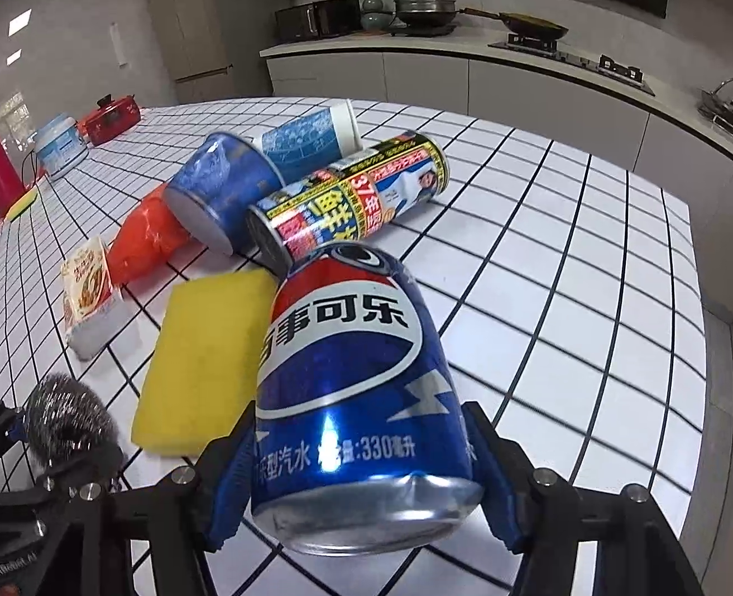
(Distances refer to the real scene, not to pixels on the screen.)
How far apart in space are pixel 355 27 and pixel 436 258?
210.9 cm

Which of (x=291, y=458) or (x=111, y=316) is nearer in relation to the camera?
(x=291, y=458)

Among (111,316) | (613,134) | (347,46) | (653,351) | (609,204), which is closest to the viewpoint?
(653,351)

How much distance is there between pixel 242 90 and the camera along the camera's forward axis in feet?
5.769

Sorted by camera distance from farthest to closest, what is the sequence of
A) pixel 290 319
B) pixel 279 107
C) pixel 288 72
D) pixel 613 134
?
pixel 288 72 → pixel 613 134 → pixel 279 107 → pixel 290 319

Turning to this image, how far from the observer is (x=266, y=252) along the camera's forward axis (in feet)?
0.618

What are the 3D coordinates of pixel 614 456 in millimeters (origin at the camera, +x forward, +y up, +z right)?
(113, -70, 114)

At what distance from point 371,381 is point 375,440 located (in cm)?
1.6

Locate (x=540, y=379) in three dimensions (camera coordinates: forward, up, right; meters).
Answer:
(0.145, -0.038, 0.083)

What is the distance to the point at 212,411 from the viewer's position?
0.422 feet

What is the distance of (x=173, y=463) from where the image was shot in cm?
13.2

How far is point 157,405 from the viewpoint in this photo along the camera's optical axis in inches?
5.24

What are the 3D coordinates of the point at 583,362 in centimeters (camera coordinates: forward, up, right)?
(14.7, -3.1, 11.0)

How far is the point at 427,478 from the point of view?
67 millimetres

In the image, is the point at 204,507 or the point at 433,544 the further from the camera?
the point at 433,544

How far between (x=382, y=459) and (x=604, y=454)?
0.391ft

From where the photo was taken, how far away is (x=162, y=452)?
0.423 ft

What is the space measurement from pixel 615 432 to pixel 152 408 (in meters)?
0.219

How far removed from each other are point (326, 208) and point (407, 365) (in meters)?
0.113

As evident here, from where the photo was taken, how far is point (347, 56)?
139.9 cm

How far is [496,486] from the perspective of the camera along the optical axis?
0.072m

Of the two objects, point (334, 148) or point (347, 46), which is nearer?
point (334, 148)

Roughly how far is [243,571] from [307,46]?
2.039 metres
